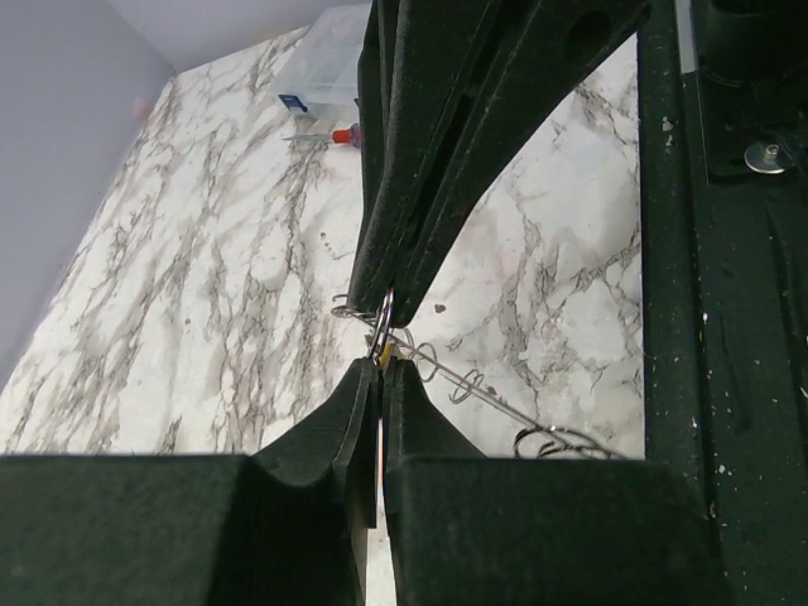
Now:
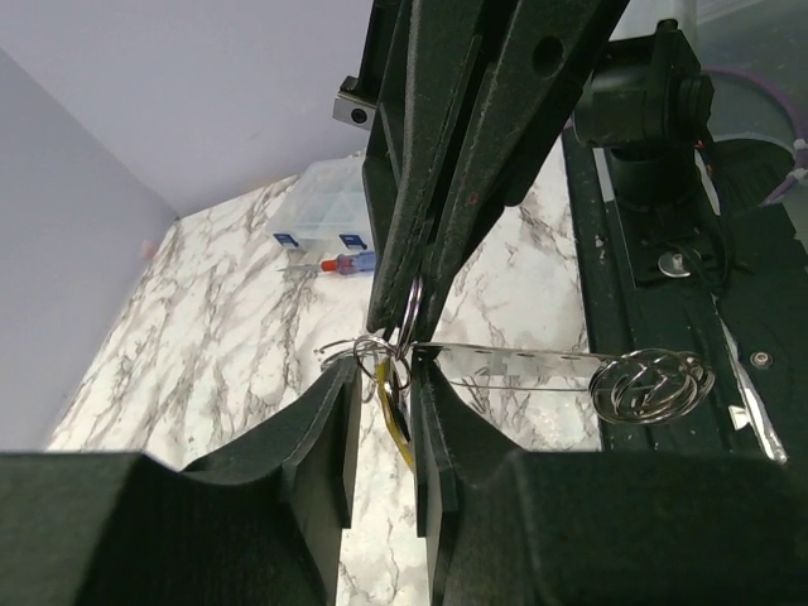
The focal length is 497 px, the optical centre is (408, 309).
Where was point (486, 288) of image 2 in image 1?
[523, 173]
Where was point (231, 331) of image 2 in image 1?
[231, 206]
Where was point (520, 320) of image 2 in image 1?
[562, 214]
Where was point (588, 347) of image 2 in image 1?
[641, 253]
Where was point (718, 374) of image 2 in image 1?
[800, 297]
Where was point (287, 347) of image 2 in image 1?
[291, 228]
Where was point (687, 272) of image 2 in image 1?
[780, 168]
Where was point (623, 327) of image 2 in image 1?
[685, 232]
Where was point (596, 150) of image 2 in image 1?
[680, 4]
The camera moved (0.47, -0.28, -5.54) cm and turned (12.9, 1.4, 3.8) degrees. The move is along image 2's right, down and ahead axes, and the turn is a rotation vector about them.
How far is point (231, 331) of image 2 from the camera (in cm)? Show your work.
In image 1: (231, 206)
Lens distortion: small
Corrected for the turn = (231, 206) rotated by (-12.9, -1.4, -3.8) degrees = (218, 331)
Parallax in x = 218 - 231 = -13 px
Pixels from centre = 218 - 408 = -190 px
Depth = (focal length × move right - pixels from centre × move ahead) / parallax = (497 × 0.47 - (-190) × (-5.54)) / (-13) = (233.59 - 1052.6) / (-13) = -819.01 / (-13) = 63.0 cm
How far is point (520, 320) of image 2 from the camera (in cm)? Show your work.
In image 1: (562, 214)
Lens distortion: small
Corrected for the turn = (562, 214) rotated by (-12.9, -1.4, -3.8) degrees = (543, 318)
Parallax in x = 543 - 520 = 23 px
Pixels from centre = 543 - 408 = 135 px
Depth = (focal length × move right - pixels from centre × move ahead) / parallax = (497 × 0.47 - 135 × (-5.54)) / 23 = (233.59 - (-747.9)) / 23 = 981.49 / 23 = 42.7 cm
